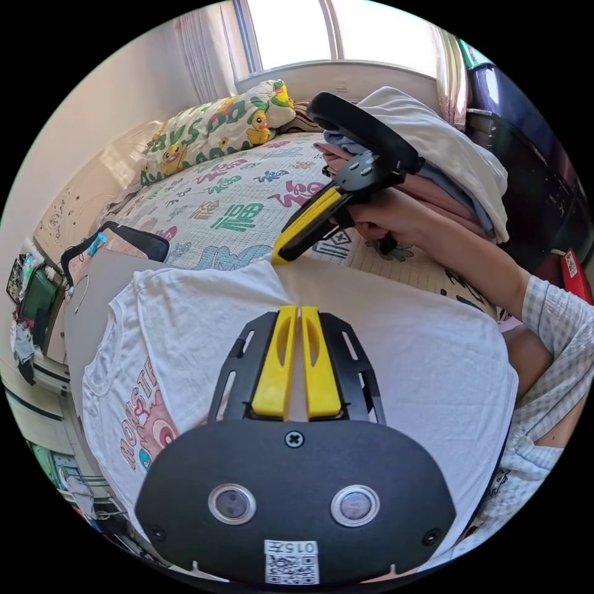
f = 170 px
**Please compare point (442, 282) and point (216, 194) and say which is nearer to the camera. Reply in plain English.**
Point (442, 282), by the look of it.

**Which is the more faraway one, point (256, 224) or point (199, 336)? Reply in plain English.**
The more distant is point (256, 224).

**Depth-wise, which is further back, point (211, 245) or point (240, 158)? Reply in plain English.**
Probably point (240, 158).

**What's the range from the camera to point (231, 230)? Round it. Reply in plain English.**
Approximately 33 cm.

